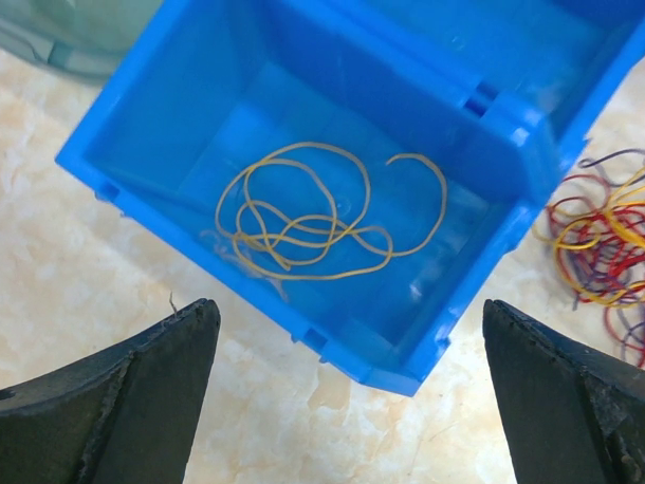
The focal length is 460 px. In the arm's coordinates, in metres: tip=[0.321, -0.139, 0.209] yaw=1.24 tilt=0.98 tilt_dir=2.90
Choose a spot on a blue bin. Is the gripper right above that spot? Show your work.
Blue bin: pixel (467, 81)
Where the gripper would land: (383, 306)
Error right in the picture: about 0.050 m
Error up in the picture: about 0.113 m
Picture right, in the arm's axes = (cos(yaw), sin(yaw)) = (cos(1.24), sin(1.24)) = (0.325, 0.946)
Picture up, in the arm's axes = (-sin(yaw), cos(yaw)) = (-0.946, 0.325)
Move = error right * picture right + error up * picture up = 0.050 * (0.325, 0.946) + 0.113 * (-0.946, 0.325) = (-0.091, 0.084) m
Goal = tip + move = (0.321, -0.139) + (-0.091, 0.084) = (0.230, -0.055) m
Distance to move = sqrt((-0.091)^2 + 0.084^2) = 0.124 m
Lined up (within 0.02 m)? 0.124 >= 0.02, so no
